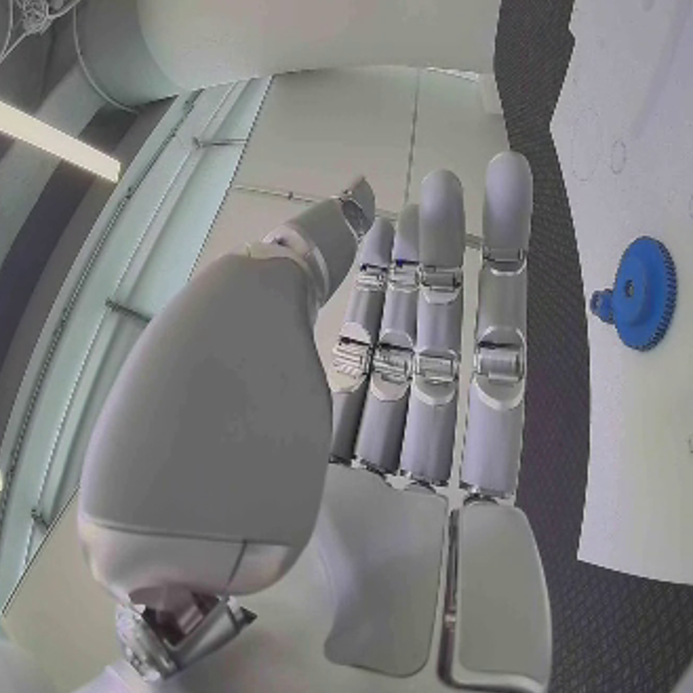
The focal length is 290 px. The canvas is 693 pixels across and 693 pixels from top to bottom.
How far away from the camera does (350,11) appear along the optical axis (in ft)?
2.670

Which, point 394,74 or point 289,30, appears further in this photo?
point 394,74

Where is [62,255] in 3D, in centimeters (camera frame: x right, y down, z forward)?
(-176.1, -40.0, 117.3)

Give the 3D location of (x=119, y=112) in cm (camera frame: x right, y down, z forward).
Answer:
(-158.3, -130.6, 131.2)

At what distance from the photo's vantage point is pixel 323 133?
1.338 m

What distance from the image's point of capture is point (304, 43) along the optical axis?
96.0 centimetres

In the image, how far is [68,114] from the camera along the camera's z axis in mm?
969

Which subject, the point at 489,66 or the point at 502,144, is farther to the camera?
the point at 502,144

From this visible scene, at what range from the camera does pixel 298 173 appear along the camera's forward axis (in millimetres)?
1289

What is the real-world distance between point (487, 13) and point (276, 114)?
1181 mm

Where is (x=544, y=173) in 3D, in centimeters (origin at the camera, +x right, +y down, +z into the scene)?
(28.4, -17.8, 32.3)

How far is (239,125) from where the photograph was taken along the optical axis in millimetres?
1747

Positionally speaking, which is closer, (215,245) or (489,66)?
(489,66)

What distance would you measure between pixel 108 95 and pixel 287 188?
5.005ft

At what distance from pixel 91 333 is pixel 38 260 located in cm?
54.7

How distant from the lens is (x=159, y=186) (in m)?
1.630

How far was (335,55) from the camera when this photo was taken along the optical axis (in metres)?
0.999

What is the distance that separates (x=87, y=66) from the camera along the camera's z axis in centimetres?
95.5

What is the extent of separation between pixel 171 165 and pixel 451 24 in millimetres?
1946

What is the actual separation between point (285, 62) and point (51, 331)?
183.3 centimetres

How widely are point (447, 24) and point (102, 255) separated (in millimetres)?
2139
